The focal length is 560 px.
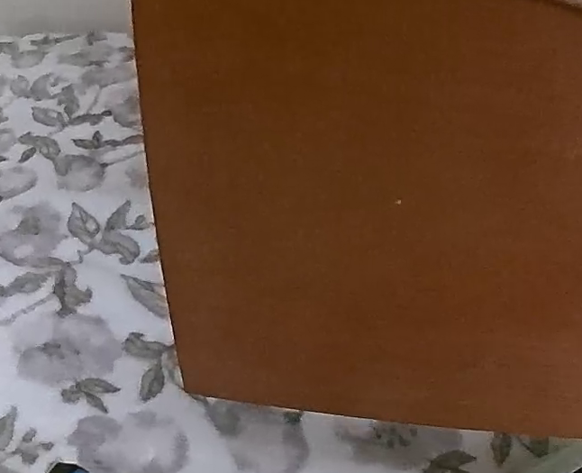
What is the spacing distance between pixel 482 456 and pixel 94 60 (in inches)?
23.51

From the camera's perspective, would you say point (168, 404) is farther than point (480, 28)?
Yes

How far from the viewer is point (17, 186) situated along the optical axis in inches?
17.73

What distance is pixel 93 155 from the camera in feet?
1.58

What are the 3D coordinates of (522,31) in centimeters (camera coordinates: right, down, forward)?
(4.0, -3.8, 8.8)

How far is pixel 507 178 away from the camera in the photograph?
0.11m

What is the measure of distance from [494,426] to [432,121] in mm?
123

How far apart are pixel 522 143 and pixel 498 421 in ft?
0.36

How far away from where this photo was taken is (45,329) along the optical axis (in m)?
0.34

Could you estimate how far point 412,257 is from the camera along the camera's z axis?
0.13 meters

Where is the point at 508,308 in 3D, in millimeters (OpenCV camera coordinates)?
(57, 18, 135)

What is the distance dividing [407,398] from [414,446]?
0.15 meters

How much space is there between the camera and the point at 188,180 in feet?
0.40

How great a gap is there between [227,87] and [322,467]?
0.24 m

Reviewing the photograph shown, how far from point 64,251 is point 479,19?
0.37 m

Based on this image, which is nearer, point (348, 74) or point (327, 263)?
point (348, 74)

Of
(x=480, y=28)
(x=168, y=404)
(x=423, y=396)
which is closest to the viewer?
(x=480, y=28)

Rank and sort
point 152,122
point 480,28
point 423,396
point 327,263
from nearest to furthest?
point 480,28 < point 152,122 < point 327,263 < point 423,396

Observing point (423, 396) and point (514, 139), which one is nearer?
point (514, 139)

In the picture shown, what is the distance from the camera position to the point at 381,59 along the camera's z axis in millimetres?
97

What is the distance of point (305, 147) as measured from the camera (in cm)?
11.2

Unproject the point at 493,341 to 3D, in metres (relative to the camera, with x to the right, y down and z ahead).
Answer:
(0.057, 0.029, 0.145)

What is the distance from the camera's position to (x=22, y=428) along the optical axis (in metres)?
0.29
